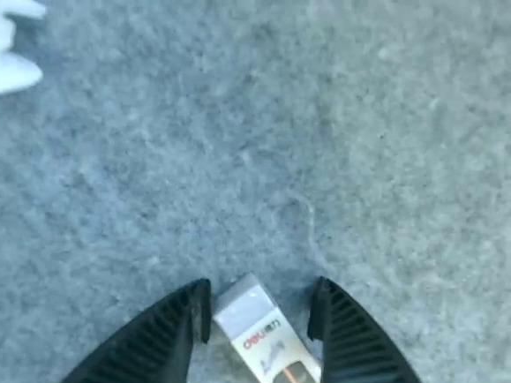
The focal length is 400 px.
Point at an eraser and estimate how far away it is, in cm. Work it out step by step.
Position in the image: (268, 353)
Edges: (250, 371), (298, 336)
Size in pixels = √((298 − 250)² + (371 − 336)²) = 59 px
Real size ≈ 1.6 cm
Distance = focal length × real size ÷ size in pixels = 400 × 1.6 ÷ 59 = 10.8 cm
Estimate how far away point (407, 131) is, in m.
0.124
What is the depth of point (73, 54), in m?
0.111
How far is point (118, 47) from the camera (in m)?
0.112
